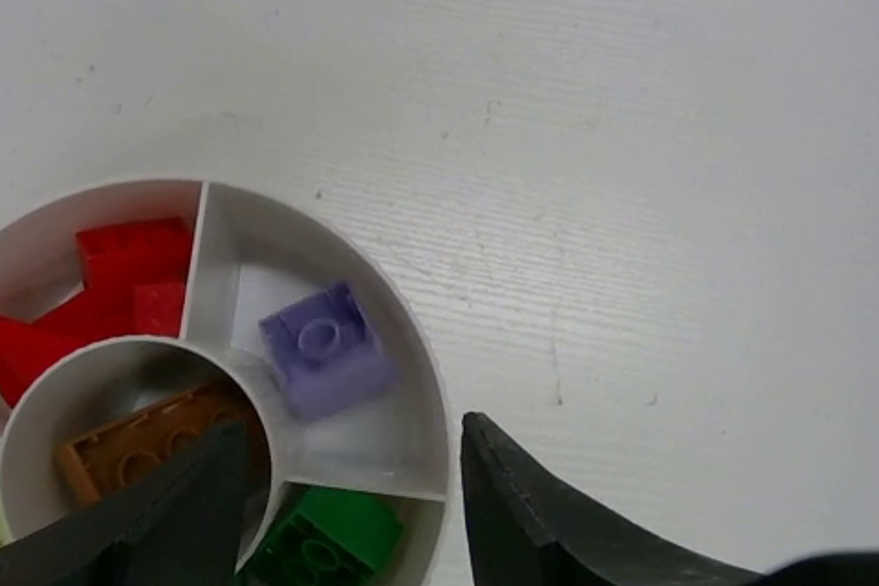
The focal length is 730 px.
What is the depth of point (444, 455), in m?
0.19
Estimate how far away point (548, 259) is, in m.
0.29
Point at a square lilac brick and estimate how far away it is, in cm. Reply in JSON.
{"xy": [332, 365], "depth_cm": 24.4}
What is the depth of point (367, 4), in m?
0.29
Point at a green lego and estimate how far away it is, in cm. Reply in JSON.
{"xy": [336, 539], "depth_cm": 21.3}
